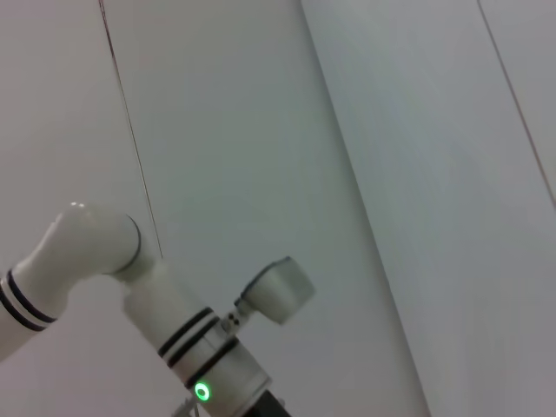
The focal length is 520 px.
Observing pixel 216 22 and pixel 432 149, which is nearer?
pixel 432 149

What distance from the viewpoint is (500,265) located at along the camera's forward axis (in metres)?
0.66

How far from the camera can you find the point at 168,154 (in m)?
0.90

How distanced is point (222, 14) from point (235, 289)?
1.648 ft

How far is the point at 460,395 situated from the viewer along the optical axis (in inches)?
30.65

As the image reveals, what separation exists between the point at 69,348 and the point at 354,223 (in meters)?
0.51

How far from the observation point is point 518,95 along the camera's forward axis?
599mm

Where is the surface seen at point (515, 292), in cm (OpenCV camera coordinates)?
(28.3, 10.0, 64.7)

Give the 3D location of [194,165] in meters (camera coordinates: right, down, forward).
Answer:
(-0.154, -0.077, 0.904)

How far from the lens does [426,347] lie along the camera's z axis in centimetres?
83.6

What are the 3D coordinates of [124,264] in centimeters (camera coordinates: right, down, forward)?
(-14.3, 4.9, 47.5)

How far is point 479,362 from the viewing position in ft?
2.39

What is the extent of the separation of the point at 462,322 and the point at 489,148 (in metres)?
0.25

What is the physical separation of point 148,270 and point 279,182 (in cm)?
46.9

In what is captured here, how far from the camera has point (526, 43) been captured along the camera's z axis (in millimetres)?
577

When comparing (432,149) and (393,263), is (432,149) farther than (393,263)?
No

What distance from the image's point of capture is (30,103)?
86.9 centimetres

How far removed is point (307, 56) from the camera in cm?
99.0

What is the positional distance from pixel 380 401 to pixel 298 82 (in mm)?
581

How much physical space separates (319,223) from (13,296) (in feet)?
1.83

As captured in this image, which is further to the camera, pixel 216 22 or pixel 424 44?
pixel 216 22
